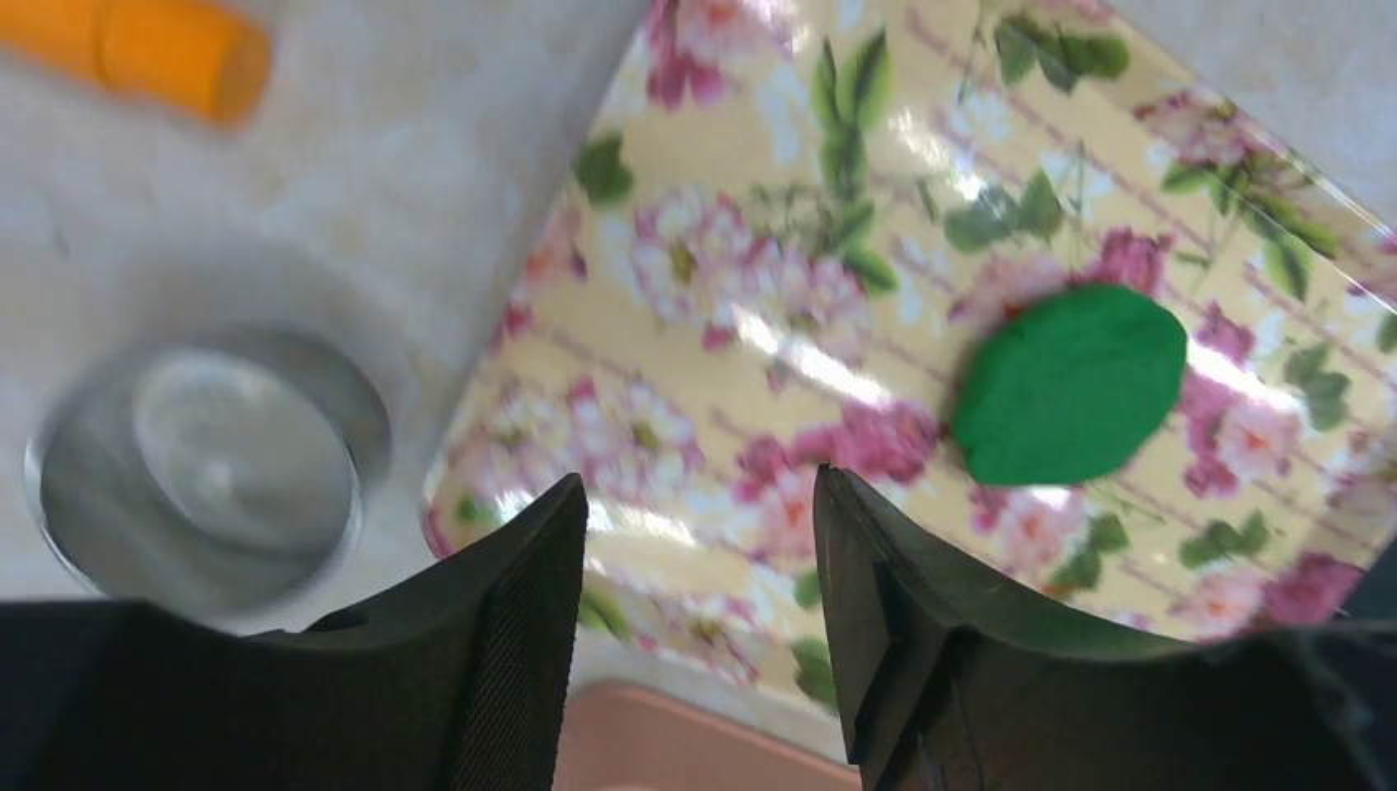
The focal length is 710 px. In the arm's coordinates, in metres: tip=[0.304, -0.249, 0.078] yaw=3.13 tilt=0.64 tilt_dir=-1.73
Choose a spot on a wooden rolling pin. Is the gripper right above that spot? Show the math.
Wooden rolling pin: pixel (172, 50)
Spot straight below the gripper: (688, 412)
Gap right in the picture ≈ -0.108 m
Gap up in the picture ≈ 0.088 m
Picture right, in the arm's axes = (cos(yaw), sin(yaw)) = (cos(3.13), sin(3.13)) = (-1.000, 0.012)
Picture up, in the arm's axes = (-sin(yaw), cos(yaw)) = (-0.012, -1.000)
Move = gap right · picture right + gap up · picture up = -0.108 · (-1.000, 0.012) + 0.088 · (-0.012, -1.000) = (0.107, -0.089) m
Target = tip + move = (0.304, -0.249) + (0.107, -0.089) = (0.411, -0.338) m
Distance to move = √(0.107² + (-0.089)²) = 0.139 m
Lined up (within 0.02 m)? 0.139 ≥ 0.02, so no
